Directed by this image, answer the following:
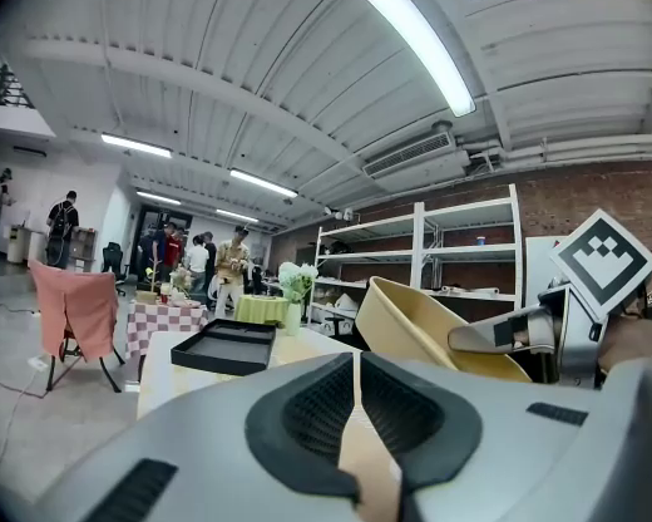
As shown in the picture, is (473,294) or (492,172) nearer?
(473,294)

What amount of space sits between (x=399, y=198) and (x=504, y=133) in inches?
70.52

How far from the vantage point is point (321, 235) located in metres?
3.387

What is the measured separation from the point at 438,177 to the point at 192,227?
601.0 cm

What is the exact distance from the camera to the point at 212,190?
4.309m

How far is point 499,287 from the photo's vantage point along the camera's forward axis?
1.537 metres

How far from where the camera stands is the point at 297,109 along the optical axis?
186.4cm

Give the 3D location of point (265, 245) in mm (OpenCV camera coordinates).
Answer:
(-1888, -482, 5830)

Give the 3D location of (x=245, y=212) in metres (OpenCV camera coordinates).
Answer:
(-2.270, -1.332, 5.109)

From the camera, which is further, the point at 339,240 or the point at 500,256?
the point at 339,240

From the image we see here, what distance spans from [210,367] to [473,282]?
241.9 cm

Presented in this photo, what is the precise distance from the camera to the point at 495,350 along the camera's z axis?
11.3 centimetres

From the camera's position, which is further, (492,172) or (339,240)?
(339,240)

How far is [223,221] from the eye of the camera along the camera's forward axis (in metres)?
5.310

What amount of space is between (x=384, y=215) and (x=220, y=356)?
10.231 feet

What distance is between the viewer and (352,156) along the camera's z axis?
7.396 ft

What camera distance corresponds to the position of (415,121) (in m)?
1.688

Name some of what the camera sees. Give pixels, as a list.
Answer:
- container (418, 325)
